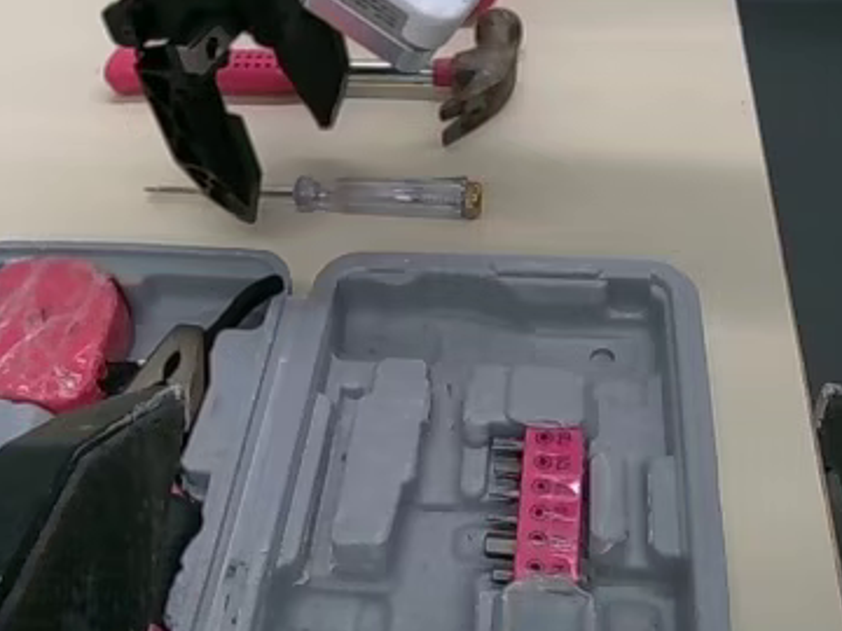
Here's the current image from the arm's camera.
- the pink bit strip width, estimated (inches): 0.6
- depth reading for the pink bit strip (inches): 9.3
